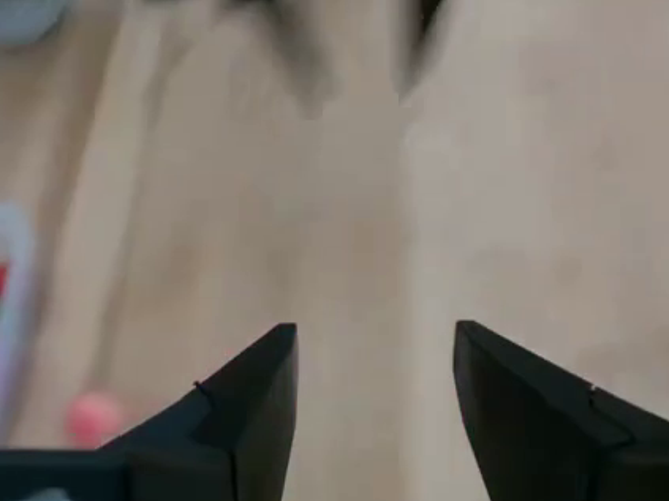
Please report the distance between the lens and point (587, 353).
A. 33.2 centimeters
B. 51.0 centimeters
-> A
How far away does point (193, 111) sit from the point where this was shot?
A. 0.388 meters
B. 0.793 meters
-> A
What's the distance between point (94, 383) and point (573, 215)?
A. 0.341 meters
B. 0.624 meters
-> A
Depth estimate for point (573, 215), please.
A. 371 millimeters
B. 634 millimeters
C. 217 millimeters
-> A
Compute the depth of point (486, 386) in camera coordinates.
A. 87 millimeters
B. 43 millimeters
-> A
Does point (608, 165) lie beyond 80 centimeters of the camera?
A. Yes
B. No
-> B
